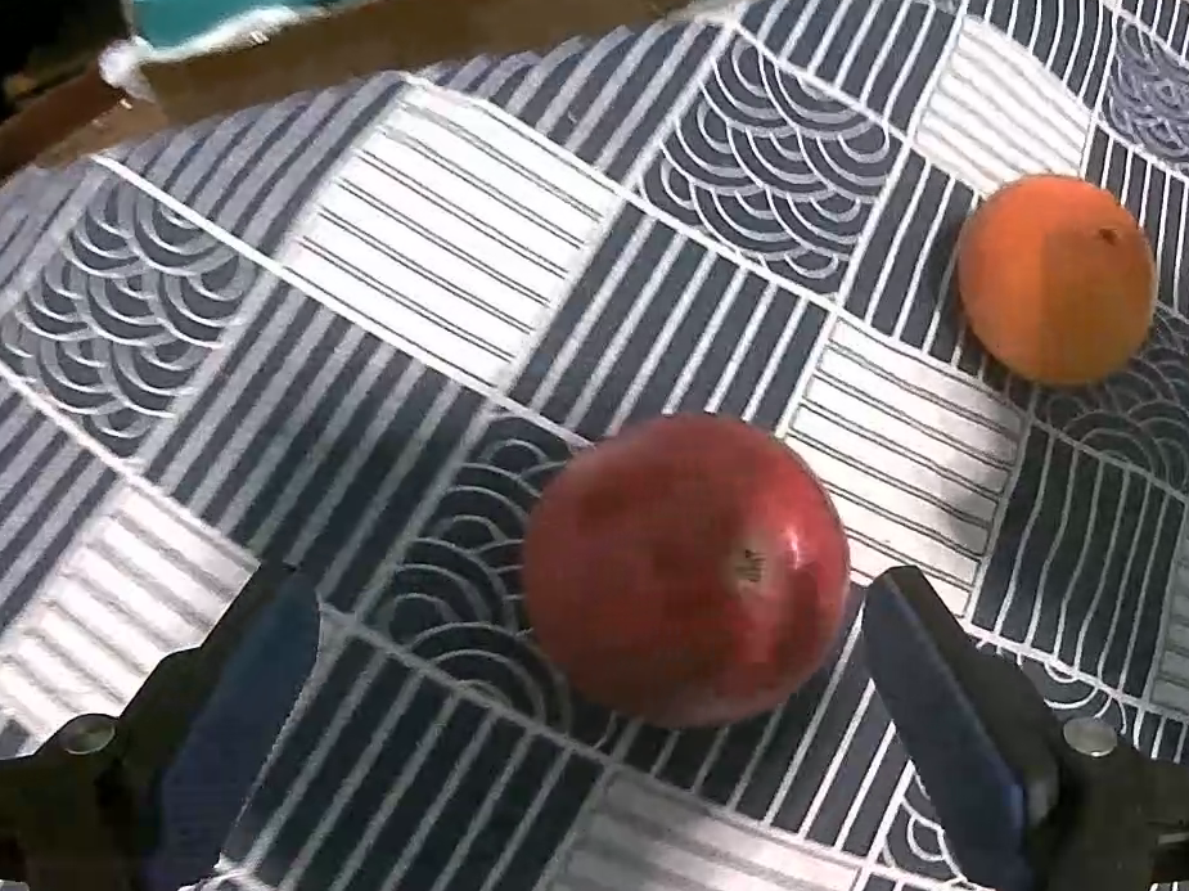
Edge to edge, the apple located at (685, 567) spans 6.6cm.
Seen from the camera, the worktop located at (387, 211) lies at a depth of 22.0cm.
